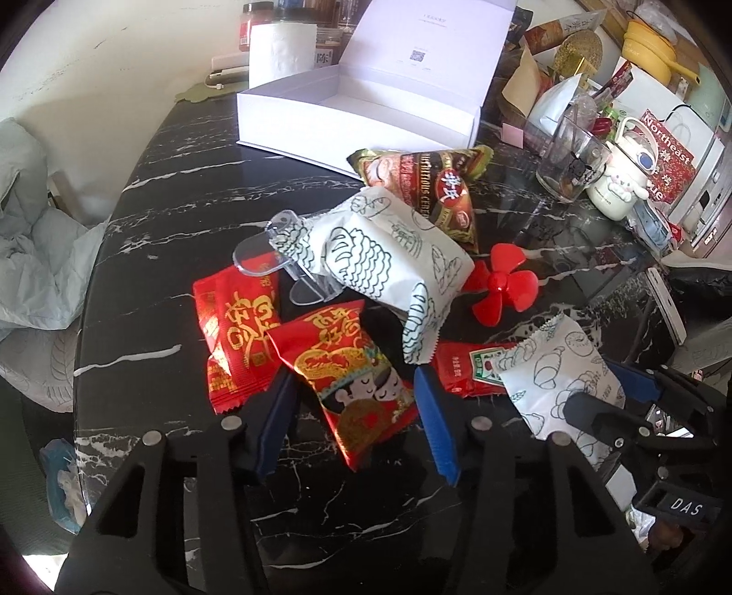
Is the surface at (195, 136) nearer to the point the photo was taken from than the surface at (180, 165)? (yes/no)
no
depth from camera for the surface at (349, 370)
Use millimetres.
~112 mm
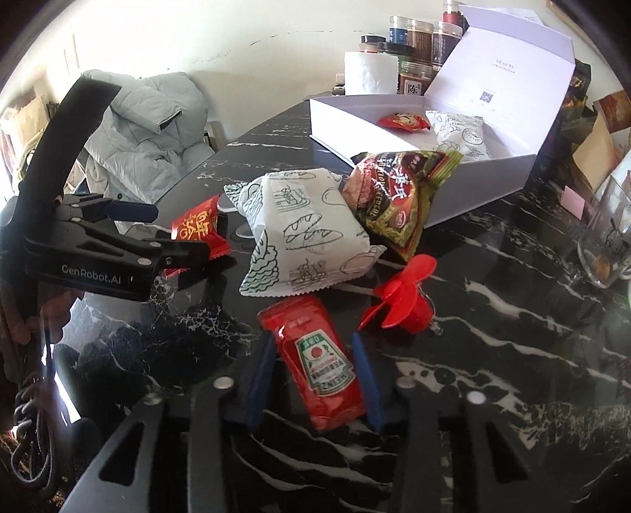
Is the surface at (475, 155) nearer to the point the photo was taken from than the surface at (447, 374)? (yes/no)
no
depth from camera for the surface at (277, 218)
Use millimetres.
~124 mm
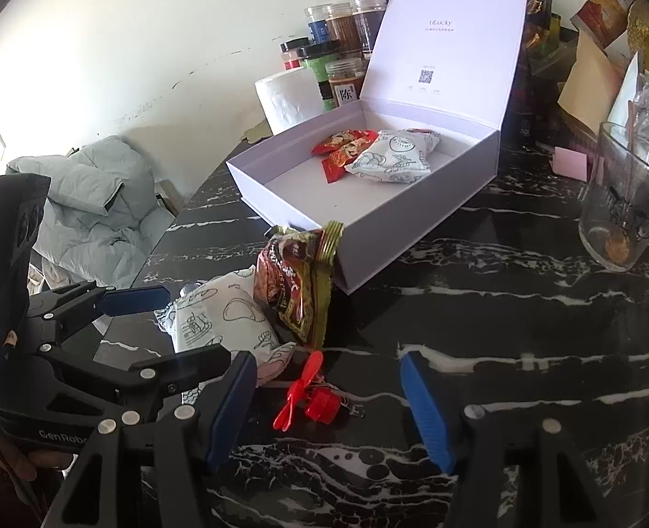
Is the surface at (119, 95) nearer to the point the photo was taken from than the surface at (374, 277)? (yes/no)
no
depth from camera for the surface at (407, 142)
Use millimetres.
~260 mm
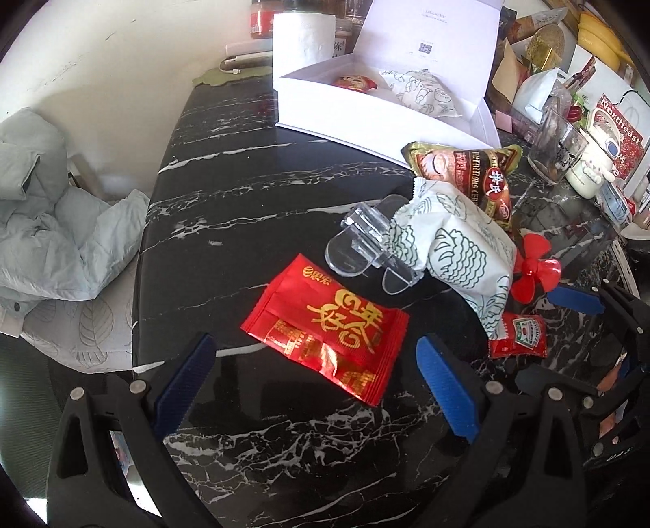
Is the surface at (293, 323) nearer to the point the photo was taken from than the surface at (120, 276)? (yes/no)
yes
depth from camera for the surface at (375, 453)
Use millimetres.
~99 mm
